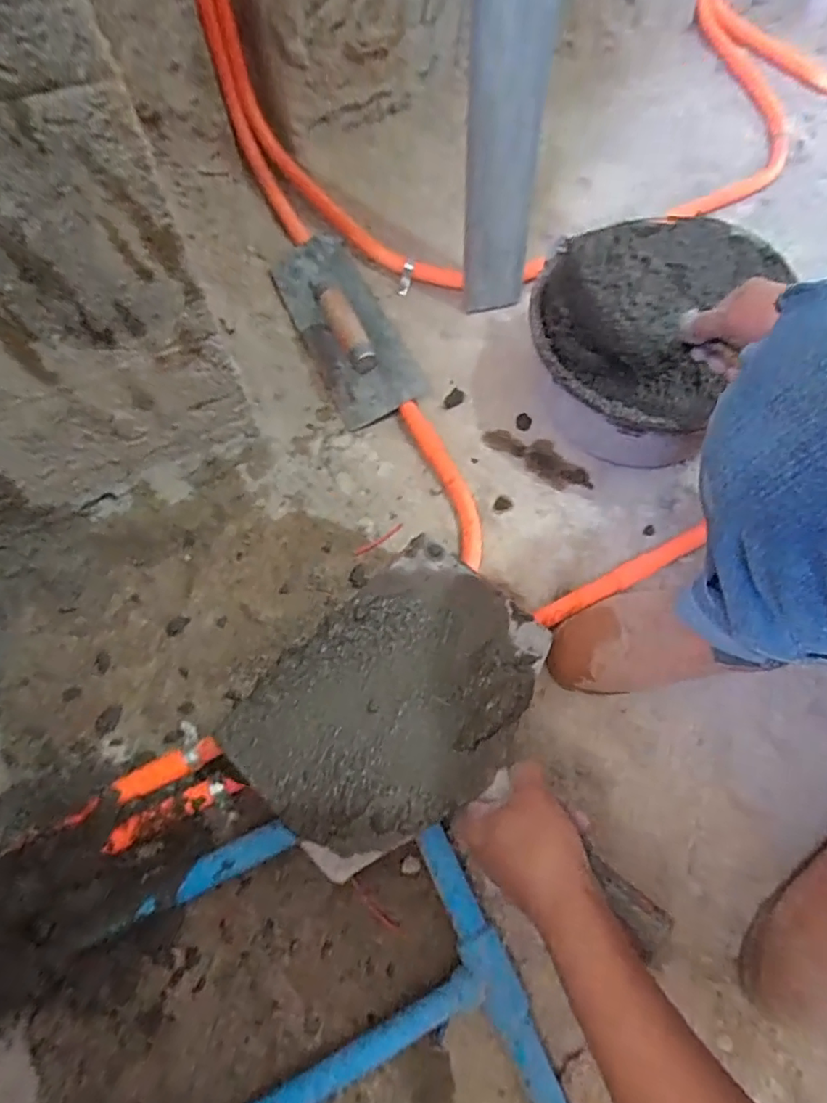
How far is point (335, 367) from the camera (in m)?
0.636
